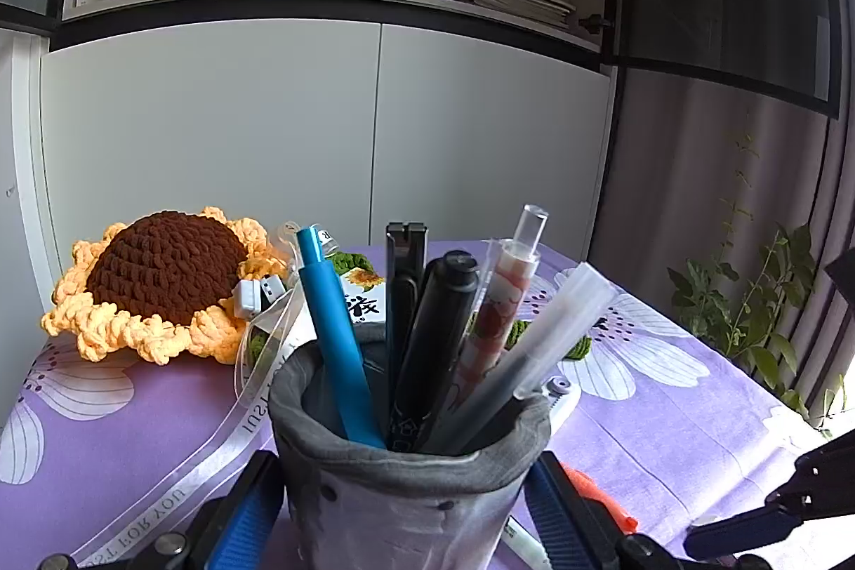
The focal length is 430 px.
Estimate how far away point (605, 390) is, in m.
0.28
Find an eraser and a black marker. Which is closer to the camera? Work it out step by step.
Eraser: pixel (248, 302), depth ≈ 25.9 cm
Black marker: pixel (451, 280), depth ≈ 9.0 cm
Compare the depths: 9.0 < 25.9
Closer: black marker
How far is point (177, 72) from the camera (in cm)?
43.8
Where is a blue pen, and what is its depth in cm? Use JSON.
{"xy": [342, 356], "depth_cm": 11.5}
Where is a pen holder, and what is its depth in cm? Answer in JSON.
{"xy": [396, 533], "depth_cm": 9.0}
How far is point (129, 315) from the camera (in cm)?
23.7
